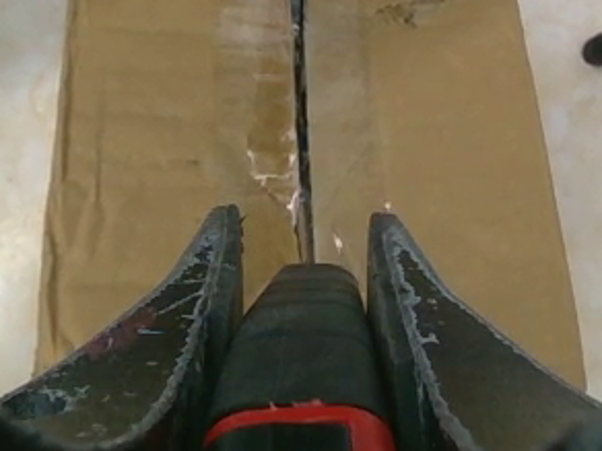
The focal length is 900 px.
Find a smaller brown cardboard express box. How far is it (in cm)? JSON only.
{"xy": [174, 132], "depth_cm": 27.1}
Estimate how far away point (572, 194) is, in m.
0.469
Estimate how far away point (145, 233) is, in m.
0.254
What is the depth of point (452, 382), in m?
0.081
